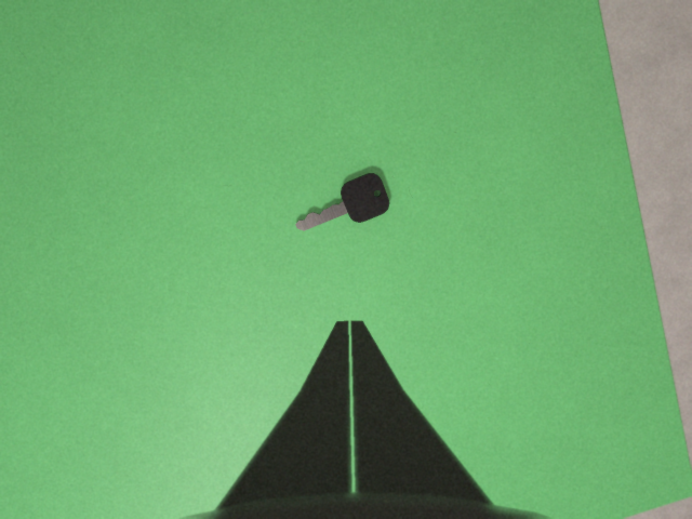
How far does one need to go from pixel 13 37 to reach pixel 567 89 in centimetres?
28.4

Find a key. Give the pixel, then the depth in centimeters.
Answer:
[353,202], 21.5 centimeters

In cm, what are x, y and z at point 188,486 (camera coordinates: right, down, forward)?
(-12.3, 17.7, 29.2)

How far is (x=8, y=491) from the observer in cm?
28.9

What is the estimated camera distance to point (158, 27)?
18.5cm

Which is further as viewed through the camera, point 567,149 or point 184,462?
point 184,462

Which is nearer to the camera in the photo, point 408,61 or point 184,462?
point 408,61

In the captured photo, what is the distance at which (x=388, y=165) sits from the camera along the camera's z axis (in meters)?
0.21

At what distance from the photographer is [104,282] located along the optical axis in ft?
0.76

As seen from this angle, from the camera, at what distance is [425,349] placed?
0.25 m

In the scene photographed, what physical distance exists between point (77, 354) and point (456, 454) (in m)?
0.28

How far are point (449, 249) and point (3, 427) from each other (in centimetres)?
33.6

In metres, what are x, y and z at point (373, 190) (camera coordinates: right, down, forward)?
(0.016, -0.039, 0.212)

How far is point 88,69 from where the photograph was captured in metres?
0.19

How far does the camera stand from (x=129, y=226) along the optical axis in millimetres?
219

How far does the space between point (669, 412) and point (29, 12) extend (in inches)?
18.43

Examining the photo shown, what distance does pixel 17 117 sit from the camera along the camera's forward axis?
0.649ft

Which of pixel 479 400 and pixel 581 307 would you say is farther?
pixel 479 400
